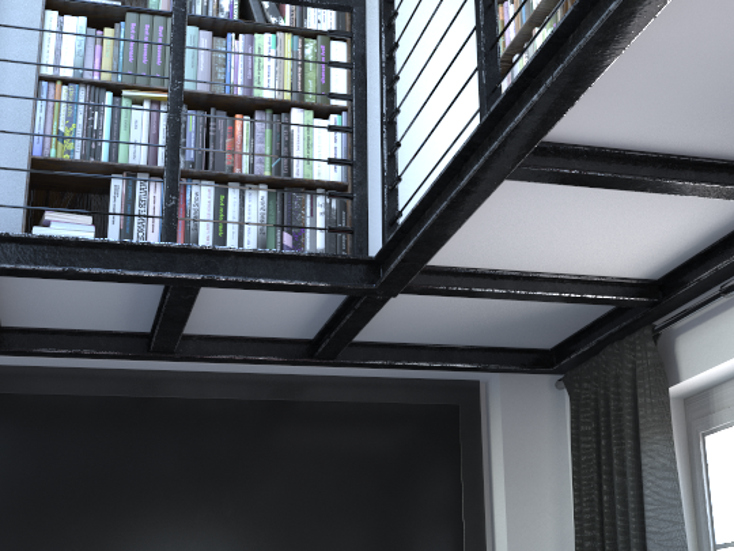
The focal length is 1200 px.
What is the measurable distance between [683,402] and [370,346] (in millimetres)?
1102

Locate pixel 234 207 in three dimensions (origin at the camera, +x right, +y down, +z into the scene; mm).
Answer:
(-435, -226, 4044)

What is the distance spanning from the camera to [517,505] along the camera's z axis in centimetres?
424

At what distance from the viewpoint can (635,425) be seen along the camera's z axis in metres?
3.61

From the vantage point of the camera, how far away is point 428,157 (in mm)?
4570

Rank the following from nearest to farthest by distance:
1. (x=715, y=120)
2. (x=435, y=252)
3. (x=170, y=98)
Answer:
(x=715, y=120) → (x=435, y=252) → (x=170, y=98)

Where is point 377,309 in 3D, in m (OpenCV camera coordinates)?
(0.03, 0.10, 3.58)

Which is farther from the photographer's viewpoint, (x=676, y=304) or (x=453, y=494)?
(x=453, y=494)

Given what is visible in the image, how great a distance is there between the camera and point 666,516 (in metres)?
3.42

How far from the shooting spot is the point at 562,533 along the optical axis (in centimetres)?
425

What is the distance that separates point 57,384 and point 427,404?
1271 mm

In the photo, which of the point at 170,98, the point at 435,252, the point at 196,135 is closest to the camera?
the point at 435,252

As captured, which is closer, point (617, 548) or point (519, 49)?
point (617, 548)

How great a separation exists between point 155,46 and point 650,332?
191 centimetres

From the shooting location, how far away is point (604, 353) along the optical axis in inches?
152

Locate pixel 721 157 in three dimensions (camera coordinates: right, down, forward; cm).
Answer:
(80, -27, 266)

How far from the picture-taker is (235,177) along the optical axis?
4.06 metres

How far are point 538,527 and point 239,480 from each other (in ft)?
3.45

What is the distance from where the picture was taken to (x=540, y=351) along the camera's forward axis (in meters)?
4.38

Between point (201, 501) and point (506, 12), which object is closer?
point (201, 501)

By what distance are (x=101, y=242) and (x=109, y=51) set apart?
1107mm

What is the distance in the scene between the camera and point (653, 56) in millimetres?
2199

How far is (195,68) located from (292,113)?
0.36 meters
